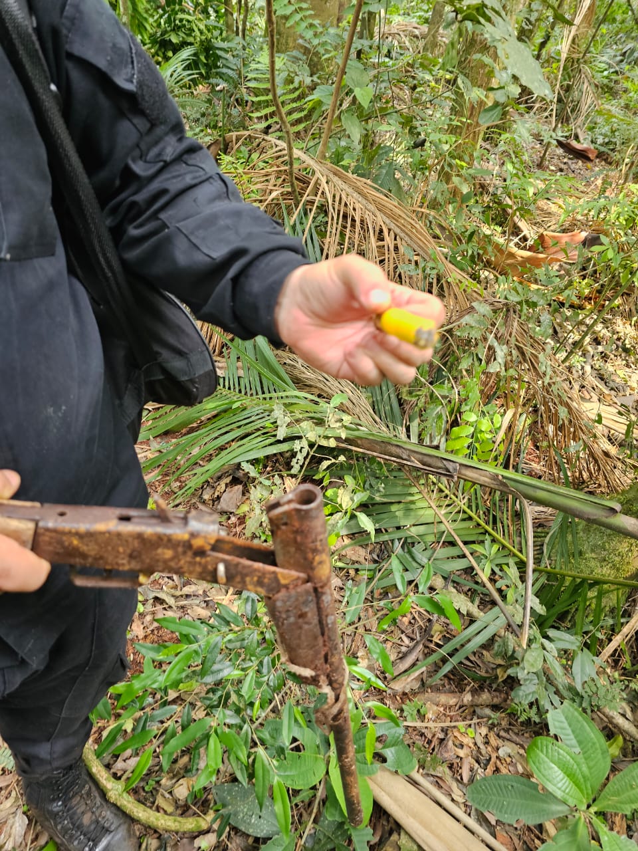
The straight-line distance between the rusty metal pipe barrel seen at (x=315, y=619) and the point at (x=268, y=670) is 15.4 in.
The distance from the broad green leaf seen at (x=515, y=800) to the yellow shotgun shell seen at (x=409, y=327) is 29.9 in.
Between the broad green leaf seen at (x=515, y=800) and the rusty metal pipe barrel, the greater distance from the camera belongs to the broad green leaf.
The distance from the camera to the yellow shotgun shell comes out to 23.6 in.
